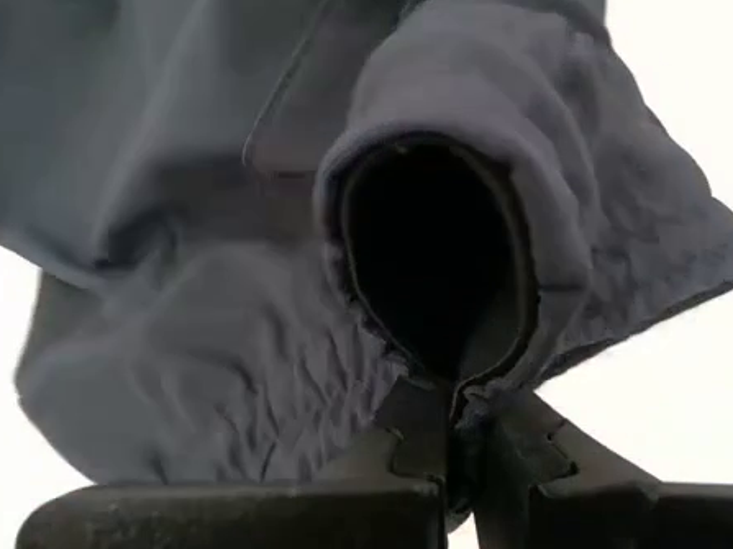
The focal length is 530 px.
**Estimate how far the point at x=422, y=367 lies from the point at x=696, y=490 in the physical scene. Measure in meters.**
Around 0.059 meters.

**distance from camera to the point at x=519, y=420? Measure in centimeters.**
I'd estimate 7.1 centimeters.

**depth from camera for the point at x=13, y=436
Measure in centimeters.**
Roughly 25.2 centimeters from the viewpoint.

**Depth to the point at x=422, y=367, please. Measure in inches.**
Approximately 3.6 inches.

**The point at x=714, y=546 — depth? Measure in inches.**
The camera is 1.3 inches from the point at x=714, y=546.

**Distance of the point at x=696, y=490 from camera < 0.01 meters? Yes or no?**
No.

